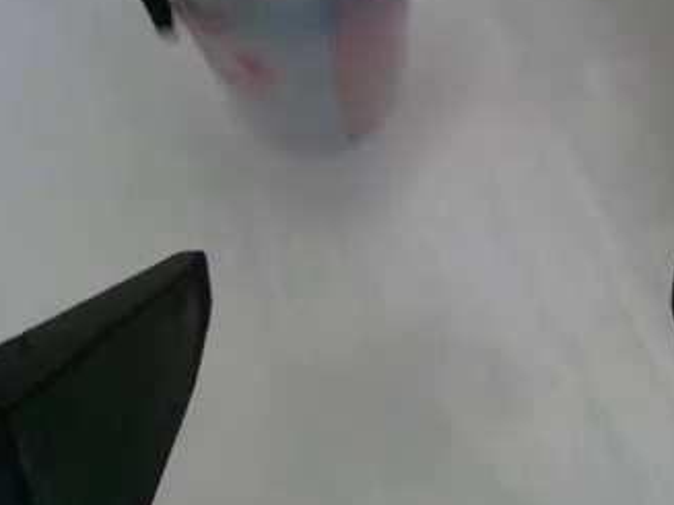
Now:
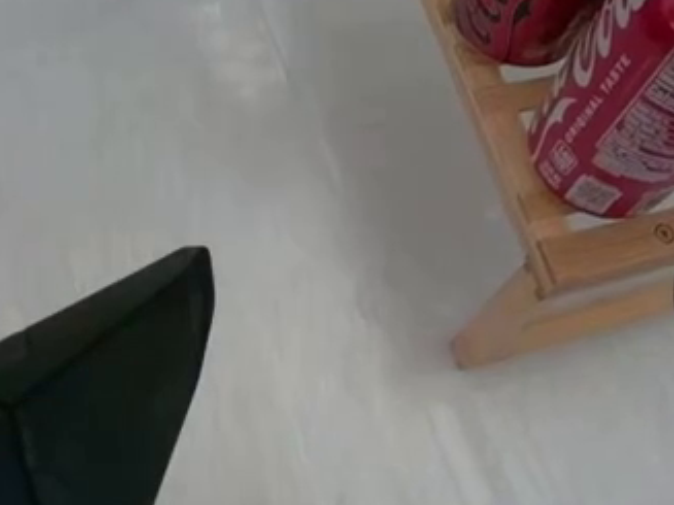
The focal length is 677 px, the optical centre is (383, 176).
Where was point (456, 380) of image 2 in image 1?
out of view
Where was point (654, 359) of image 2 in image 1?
out of view
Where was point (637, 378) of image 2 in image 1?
out of view
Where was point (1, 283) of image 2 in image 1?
[263, 255]
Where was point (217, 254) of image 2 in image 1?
[524, 197]
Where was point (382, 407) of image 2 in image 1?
out of view
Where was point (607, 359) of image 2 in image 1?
out of view
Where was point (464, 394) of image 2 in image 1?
out of view
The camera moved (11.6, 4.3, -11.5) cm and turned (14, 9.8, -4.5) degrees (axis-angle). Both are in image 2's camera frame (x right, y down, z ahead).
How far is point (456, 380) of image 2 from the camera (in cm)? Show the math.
Match in image 1: out of view, so can't triangulate
Depth ~ 41.9 cm
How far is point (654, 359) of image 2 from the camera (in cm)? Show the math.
Match in image 1: out of view, so can't triangulate
Depth ~ 44.3 cm
